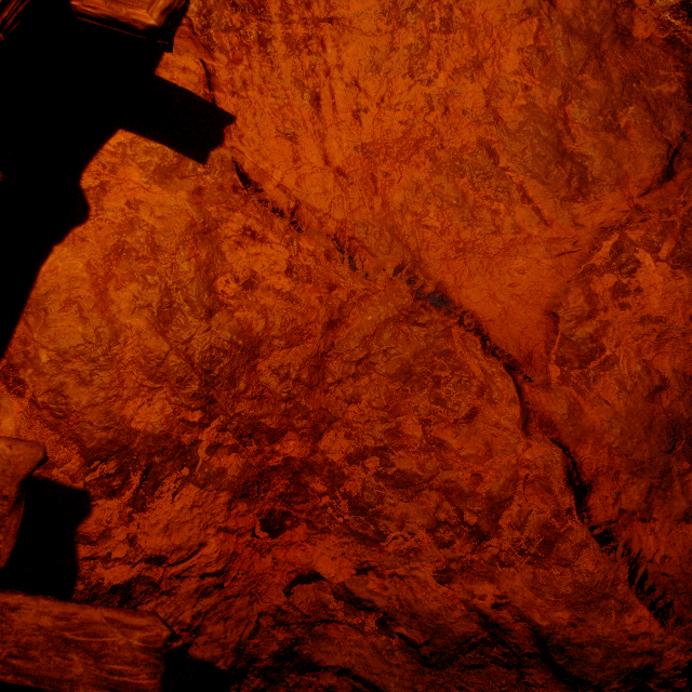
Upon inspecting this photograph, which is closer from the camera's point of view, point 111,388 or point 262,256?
point 111,388

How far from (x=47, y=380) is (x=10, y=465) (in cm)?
29

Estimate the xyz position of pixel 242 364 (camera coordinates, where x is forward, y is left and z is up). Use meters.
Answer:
(1.16, 0.34, -0.06)

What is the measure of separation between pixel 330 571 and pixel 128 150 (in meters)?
1.55

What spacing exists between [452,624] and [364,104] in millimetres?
2000

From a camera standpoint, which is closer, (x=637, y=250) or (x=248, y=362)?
(x=248, y=362)

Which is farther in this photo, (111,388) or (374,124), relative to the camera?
(374,124)

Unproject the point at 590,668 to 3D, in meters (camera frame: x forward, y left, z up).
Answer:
(1.05, -0.75, -0.98)

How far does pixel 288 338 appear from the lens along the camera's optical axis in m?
1.22

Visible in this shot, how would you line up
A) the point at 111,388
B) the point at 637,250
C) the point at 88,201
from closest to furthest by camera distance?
1. the point at 111,388
2. the point at 88,201
3. the point at 637,250

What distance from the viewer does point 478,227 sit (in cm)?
145

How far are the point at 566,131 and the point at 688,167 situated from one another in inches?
19.4

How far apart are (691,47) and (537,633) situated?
7.93 feet

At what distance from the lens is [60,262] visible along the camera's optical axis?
999mm

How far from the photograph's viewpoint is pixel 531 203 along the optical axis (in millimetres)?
1469

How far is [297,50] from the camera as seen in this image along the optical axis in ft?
4.91

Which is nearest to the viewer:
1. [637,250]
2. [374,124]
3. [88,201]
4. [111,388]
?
[111,388]

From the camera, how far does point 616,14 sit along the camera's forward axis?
1.58 meters

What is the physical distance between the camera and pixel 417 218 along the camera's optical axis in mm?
1443

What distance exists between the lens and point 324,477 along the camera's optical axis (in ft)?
3.90

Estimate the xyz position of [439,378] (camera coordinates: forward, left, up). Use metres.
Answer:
(1.24, -0.34, -0.12)

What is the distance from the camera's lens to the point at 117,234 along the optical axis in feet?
3.43

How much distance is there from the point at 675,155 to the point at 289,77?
1638mm
